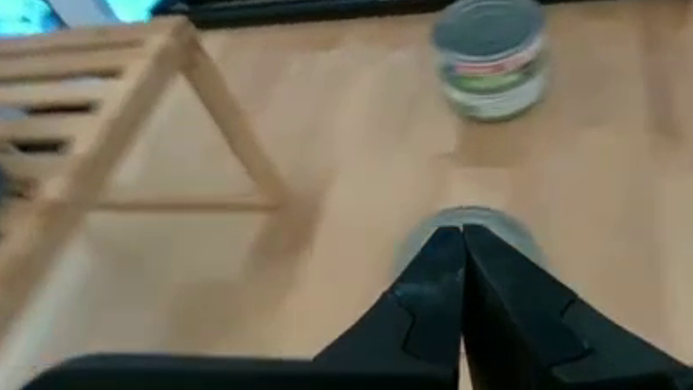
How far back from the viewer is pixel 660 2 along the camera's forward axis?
1.458 feet

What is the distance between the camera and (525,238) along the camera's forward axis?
1.133 ft

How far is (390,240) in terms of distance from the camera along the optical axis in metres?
0.386

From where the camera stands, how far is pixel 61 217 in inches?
9.68

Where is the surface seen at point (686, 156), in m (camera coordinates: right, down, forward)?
(0.224, -0.024, 0.348)

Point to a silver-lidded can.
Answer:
(511, 234)

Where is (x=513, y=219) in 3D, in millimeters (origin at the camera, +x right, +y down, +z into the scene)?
(110, 16, 361)

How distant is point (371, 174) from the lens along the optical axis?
1.415 feet

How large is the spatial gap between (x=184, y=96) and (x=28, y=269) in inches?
14.50

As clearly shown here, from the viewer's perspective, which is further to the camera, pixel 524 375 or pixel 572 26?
pixel 572 26

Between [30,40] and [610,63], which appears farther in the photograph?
[610,63]

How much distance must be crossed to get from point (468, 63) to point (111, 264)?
31.3cm

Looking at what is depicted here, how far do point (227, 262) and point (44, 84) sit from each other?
0.555ft

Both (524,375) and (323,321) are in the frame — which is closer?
(524,375)

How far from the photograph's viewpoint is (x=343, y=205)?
42.0cm

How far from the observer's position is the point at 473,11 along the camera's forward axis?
41.6cm

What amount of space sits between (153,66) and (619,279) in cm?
28.5

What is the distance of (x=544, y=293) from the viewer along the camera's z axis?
76 millimetres
